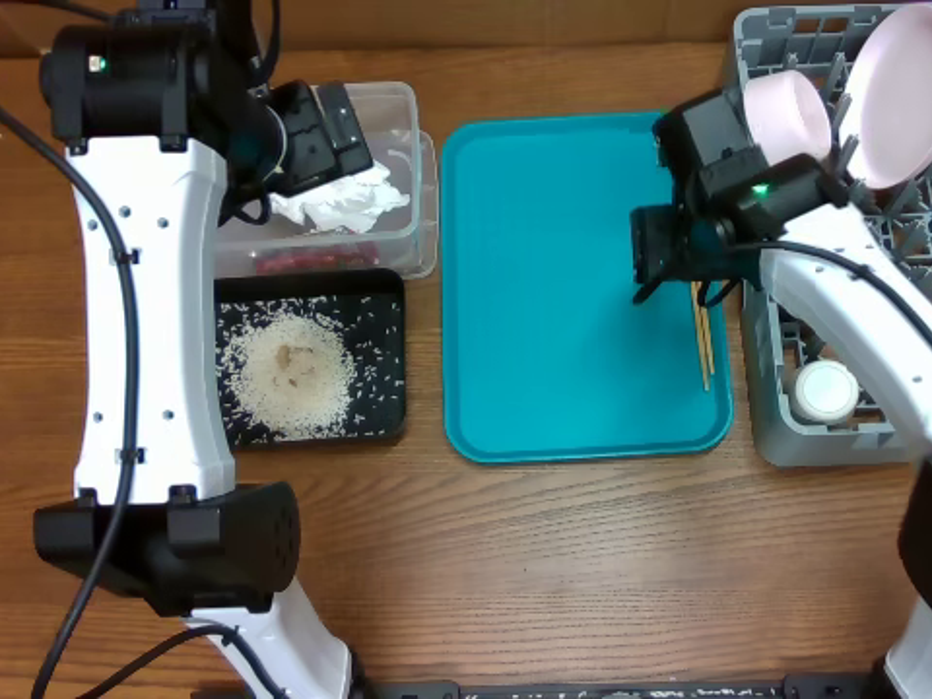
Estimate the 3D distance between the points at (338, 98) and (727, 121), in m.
0.279
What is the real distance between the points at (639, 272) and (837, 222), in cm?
24.7
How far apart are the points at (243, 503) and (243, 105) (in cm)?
21.5
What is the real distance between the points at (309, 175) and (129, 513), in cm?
25.2
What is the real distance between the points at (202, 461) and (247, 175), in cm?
21.9
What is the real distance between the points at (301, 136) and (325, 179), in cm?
3.3
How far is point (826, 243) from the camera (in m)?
0.542
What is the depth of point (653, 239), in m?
0.749
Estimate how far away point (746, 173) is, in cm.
63.1
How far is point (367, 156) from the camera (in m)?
0.631
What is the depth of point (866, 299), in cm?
51.2
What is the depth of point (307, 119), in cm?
61.1
